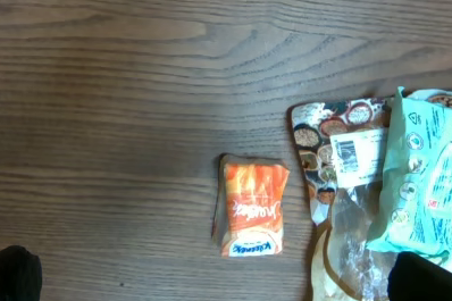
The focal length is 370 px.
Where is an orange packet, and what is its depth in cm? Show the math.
Pixel: (253, 177)
Opposite edges: (217, 204), (281, 210)
Size in the image = √((281 - 217)² + (210 - 204)²) = 64 px
Real size ≈ 4.8 cm
Depth = focal length · real size / size in the image = 370 · 4.8 / 64 = 27.8 cm
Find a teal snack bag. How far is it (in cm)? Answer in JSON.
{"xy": [435, 125], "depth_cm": 26.2}
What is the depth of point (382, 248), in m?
0.26
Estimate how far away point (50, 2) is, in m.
0.28
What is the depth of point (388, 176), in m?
0.26
